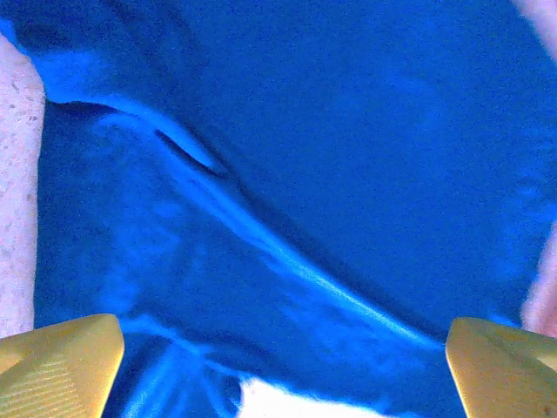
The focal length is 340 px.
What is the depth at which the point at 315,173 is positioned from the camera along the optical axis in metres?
0.26

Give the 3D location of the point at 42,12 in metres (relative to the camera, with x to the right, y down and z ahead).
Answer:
(-0.116, -0.096, 0.164)

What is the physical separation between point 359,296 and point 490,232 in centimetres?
19.6

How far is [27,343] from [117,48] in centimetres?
15.7

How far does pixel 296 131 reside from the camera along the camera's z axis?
0.790 ft

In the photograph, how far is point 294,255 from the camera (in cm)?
26.1

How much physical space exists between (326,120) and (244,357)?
187mm

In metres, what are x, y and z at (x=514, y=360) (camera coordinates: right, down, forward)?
(0.047, 0.030, 0.067)

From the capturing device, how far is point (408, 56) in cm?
27.7

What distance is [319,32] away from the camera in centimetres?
23.4

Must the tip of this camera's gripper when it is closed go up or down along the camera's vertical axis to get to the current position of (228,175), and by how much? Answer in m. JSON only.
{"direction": "up", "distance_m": 0.056}

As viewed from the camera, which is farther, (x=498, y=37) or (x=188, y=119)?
(x=498, y=37)

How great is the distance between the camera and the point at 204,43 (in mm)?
200

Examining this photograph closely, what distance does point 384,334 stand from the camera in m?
0.33

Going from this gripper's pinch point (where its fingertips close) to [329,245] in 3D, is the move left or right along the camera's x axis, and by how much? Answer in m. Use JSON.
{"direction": "right", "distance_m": 0.040}

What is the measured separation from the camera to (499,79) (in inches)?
13.34

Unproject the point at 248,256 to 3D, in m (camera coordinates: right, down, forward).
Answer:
(-0.021, 0.034, 0.241)

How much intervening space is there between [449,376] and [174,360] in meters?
0.34

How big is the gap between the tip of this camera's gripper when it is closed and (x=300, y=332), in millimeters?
196

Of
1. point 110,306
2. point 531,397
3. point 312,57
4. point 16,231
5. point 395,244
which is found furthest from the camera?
point 395,244

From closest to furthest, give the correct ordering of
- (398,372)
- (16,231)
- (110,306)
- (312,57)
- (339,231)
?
1. (16,231)
2. (110,306)
3. (312,57)
4. (339,231)
5. (398,372)

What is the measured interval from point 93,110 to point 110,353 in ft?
0.47

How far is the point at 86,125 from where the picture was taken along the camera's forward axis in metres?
0.18

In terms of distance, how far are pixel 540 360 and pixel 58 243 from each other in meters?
0.21

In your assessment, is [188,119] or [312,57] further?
[312,57]

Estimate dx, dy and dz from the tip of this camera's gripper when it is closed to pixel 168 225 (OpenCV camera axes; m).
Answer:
(-0.070, -0.024, 0.118)
